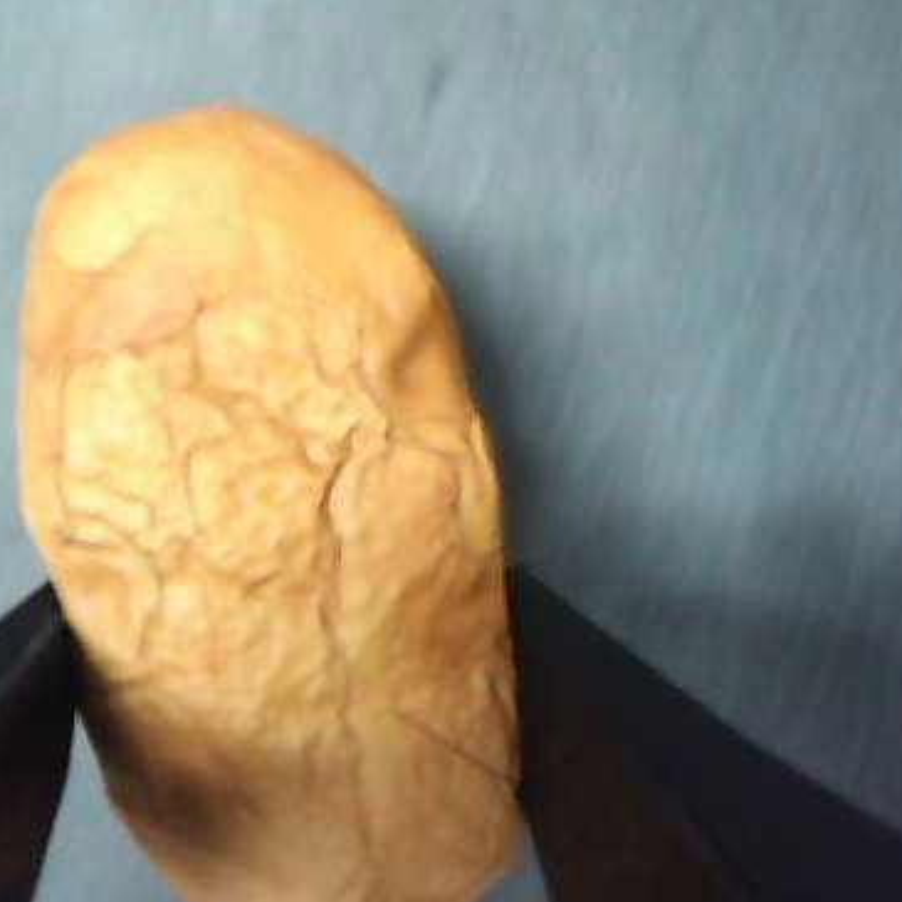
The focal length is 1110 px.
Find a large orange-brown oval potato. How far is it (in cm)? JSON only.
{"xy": [270, 495], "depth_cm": 9.7}
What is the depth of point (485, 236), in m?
0.154
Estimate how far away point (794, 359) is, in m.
0.152
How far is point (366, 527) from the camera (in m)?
0.099
